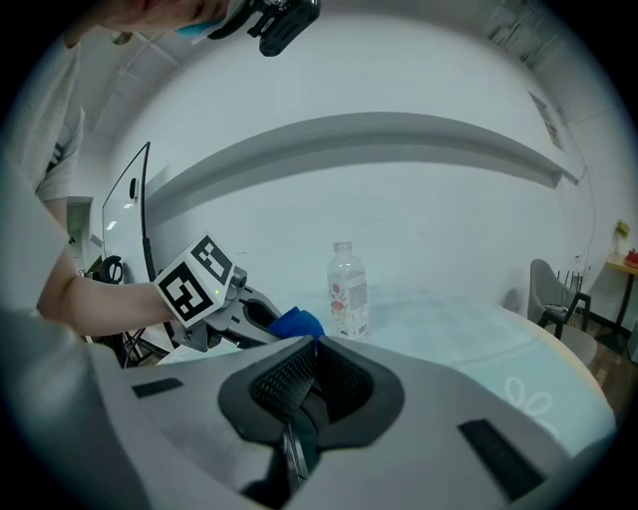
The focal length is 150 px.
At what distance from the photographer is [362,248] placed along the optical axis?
26.46 inches

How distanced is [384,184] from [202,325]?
30.04 inches

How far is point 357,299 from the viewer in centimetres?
29.8

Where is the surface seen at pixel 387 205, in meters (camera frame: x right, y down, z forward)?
(0.310, -0.242, 0.628)

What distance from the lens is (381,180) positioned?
61.3 cm

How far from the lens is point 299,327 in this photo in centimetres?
20.0

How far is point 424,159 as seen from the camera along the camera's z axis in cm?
56.7

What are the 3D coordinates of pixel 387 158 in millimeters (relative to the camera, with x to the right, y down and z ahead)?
(319, -469, 592)

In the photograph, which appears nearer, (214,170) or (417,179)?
(417,179)

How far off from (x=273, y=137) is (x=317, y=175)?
0.264 m

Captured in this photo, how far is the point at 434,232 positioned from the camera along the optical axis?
614 millimetres

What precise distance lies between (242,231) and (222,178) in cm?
33.6

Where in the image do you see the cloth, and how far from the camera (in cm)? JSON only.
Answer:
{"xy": [296, 324], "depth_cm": 20.1}

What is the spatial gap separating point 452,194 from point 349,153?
550mm

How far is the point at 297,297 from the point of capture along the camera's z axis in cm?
67.8

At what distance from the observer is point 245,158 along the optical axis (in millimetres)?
649

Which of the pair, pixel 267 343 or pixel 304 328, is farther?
pixel 304 328

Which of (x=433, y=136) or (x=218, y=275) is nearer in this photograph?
(x=218, y=275)
